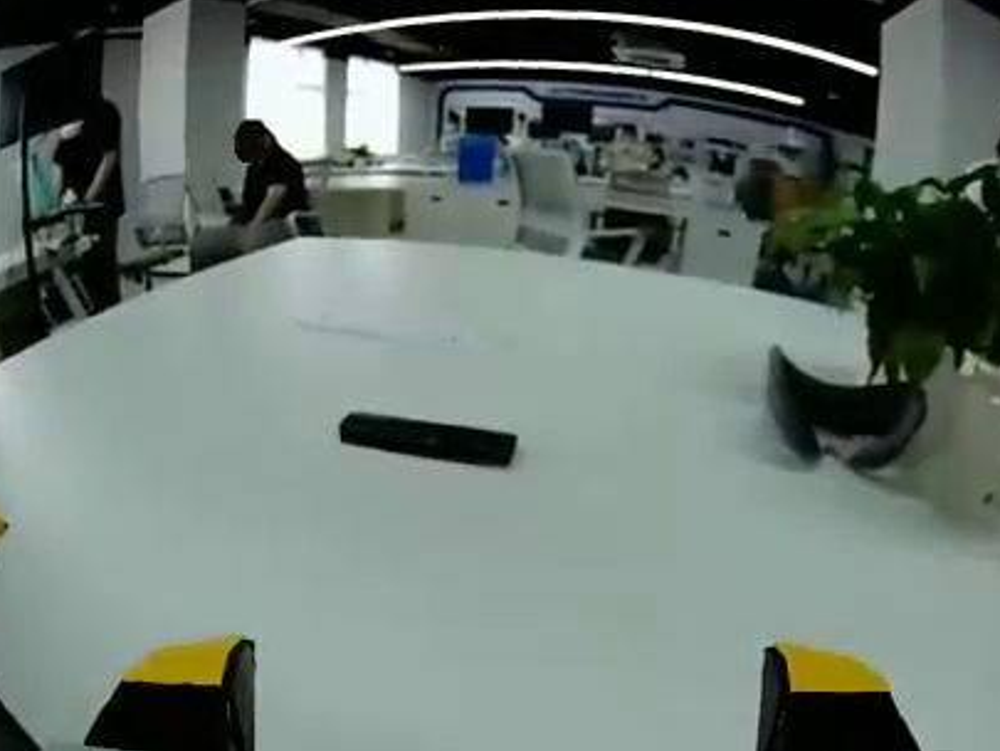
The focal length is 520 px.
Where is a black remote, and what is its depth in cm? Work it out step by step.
Position in the image: (403, 436)
Opposite edges: (341, 427), (514, 452)
Span in pixels = √((514 − 341)² + (452 − 427)²) = 175 px
Actual span ≈ 14.9 cm
Distance from the camera = focal length × actual span / span in pixels = 520 × 14.9 / 175 = 44.3 cm
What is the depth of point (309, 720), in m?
0.205
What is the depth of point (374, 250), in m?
1.143
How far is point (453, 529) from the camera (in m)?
0.343
